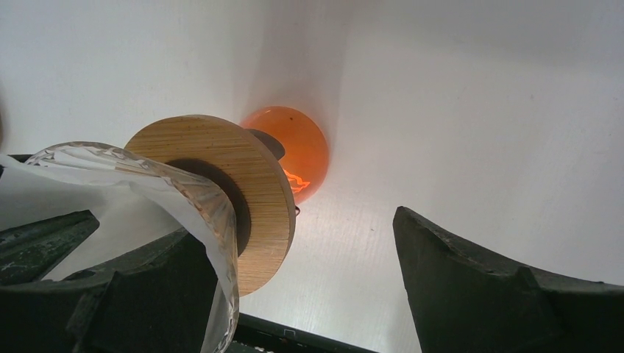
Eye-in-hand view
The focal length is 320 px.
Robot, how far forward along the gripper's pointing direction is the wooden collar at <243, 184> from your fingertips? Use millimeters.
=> Around 8 millimeters.
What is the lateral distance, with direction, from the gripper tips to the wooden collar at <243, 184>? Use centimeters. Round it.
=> 3 centimeters left.
